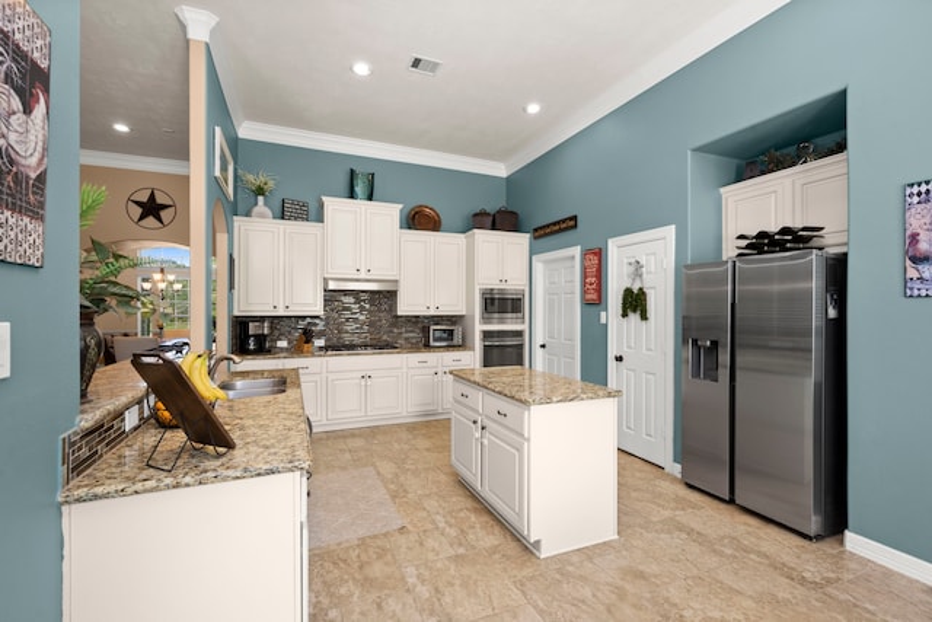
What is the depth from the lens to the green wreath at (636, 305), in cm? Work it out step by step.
Edges: (642, 286), (642, 321)
Real size parallel to the image plane: about 30.5 cm
Size in pixels = 321 - 286 = 35 px
Focal length: about 420 px
Depth = focal length * real size / size in pixels = 420 * 30.5 / 35 = 366.0 cm
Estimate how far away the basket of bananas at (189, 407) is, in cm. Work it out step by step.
Edges: (146, 352), (219, 449)
Real size parallel to the image plane: about 37.0 cm
Size in pixels = sqrt((219 - 146)^2 + (449 - 352)^2) = 121 px
Depth = focal length * real size / size in pixels = 420 * 37.0 / 121 = 128.4 cm
